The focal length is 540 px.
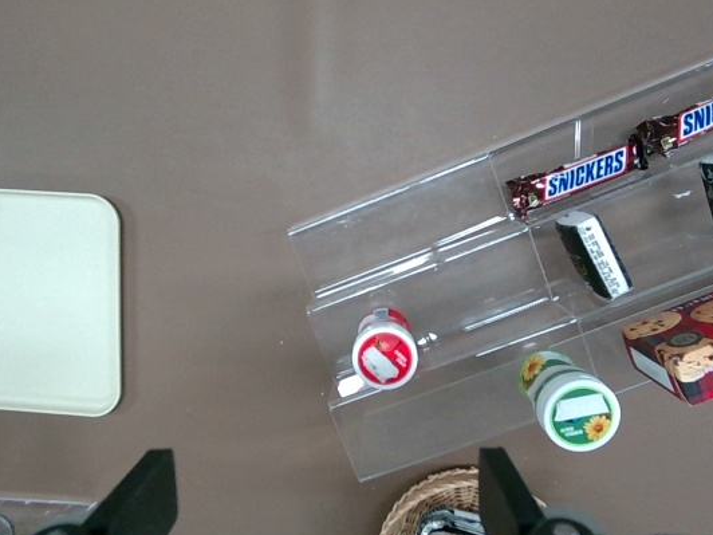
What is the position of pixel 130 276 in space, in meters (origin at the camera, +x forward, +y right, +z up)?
(0.590, -0.248, -0.010)

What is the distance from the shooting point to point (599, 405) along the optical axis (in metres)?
0.334

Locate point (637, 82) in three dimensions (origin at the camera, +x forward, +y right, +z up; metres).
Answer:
(0.524, 0.277, 0.183)

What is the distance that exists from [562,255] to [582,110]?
0.146m

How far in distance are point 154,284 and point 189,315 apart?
0.166ft

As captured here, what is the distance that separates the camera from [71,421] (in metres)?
0.621

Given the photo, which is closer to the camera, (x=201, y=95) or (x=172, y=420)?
(x=201, y=95)

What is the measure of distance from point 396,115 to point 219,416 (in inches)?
15.05

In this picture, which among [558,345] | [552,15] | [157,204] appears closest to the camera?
[558,345]

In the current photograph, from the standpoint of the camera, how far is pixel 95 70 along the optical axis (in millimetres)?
563

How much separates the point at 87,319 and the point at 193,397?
0.146 m

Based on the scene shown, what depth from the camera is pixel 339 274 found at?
0.568m

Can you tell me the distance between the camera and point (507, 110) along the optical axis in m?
0.535

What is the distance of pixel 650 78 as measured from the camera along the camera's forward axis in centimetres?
52.3

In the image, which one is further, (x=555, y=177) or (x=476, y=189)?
(x=476, y=189)

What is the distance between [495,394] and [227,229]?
324 mm

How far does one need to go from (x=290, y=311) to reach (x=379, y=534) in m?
0.253

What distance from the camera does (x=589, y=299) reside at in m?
0.521

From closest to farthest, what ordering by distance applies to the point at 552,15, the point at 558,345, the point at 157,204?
the point at 558,345
the point at 552,15
the point at 157,204

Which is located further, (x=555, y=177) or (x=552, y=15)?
(x=552, y=15)

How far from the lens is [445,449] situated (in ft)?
1.611

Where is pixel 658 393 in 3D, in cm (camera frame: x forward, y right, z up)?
(55.3, 31.6, -13.2)

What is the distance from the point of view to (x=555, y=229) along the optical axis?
20.52 inches
